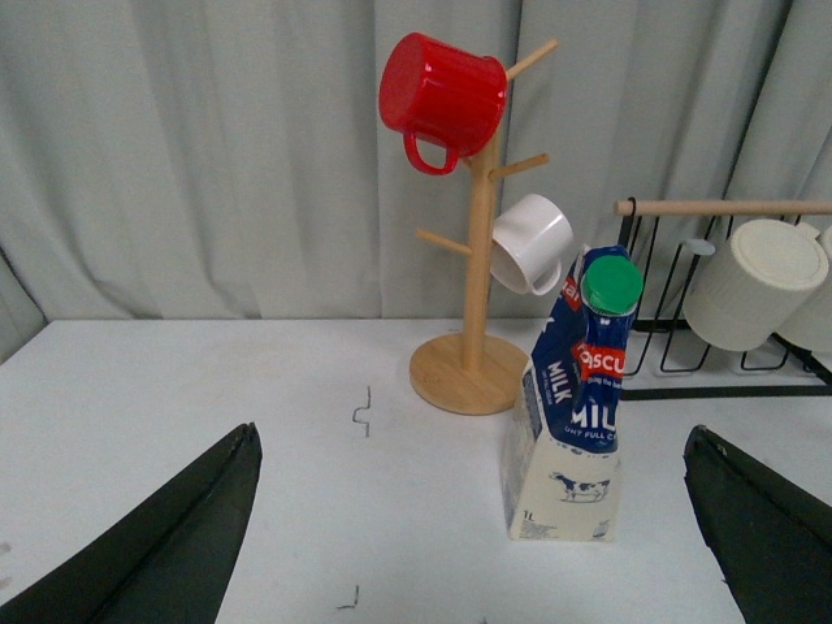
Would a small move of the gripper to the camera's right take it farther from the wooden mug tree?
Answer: No.
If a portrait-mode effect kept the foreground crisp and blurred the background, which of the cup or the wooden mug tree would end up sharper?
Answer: The cup.
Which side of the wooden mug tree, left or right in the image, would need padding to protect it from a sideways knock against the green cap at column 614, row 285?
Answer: Right.
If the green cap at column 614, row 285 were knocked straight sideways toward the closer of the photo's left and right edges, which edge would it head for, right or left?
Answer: Right.
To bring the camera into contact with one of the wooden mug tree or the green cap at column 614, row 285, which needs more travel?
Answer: The wooden mug tree.
